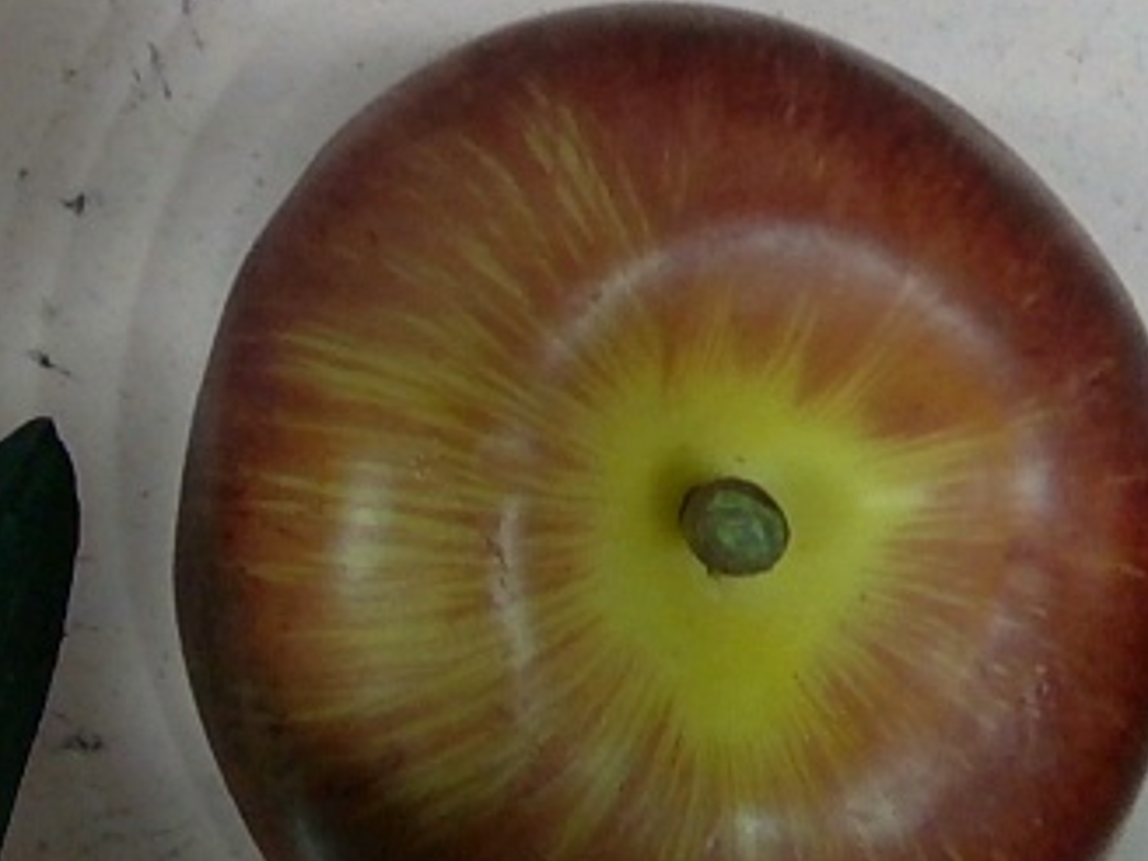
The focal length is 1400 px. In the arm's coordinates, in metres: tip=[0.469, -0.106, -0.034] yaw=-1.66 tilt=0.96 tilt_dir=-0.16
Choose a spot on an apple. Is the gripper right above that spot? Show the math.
Apple: at (684, 533)
Where the gripper would land: (657, 478)
Offset right in the picture ≈ -0.001 m
Offset up in the picture ≈ -0.007 m
Picture right, in the arm's axes = (cos(yaw), sin(yaw)) = (cos(-1.66), sin(-1.66)) = (-0.089, -0.996)
Picture up, in the arm's axes = (-sin(yaw), cos(yaw)) = (0.996, -0.089)
Move = offset right * picture right + offset up * picture up = -0.001 * (-0.089, -0.996) + (-0.007) * (0.996, -0.089) = (-0.007, 0.002) m
Goal = tip + move = (0.469, -0.106) + (-0.007, 0.002) = (0.462, -0.104) m
Length of the move = sqrt((-0.007)^2 + 0.002^2) = 0.007 m
Lined up (within 0.02 m)? 0.007 < 0.02, so yes
